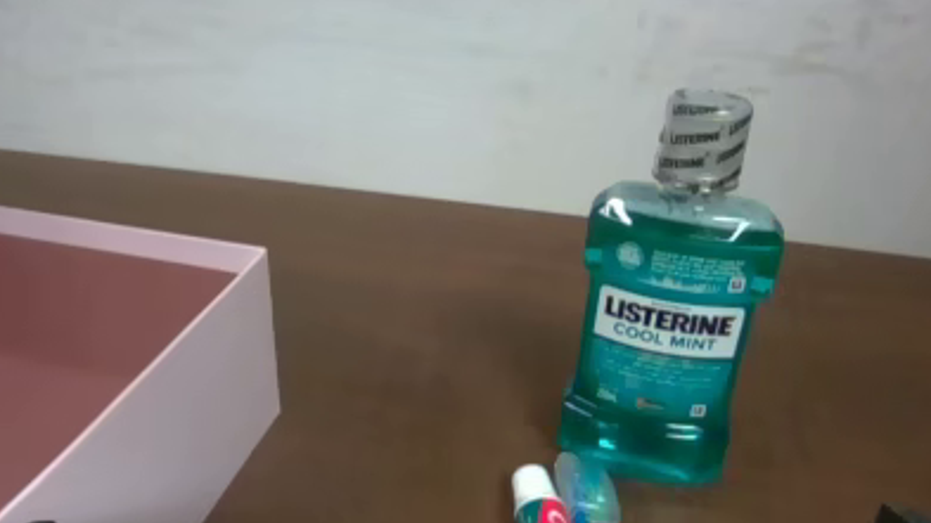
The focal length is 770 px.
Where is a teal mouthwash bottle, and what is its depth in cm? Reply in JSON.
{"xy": [688, 240], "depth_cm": 29.7}
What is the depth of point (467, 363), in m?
0.440
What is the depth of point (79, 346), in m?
0.403
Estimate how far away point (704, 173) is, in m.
0.294
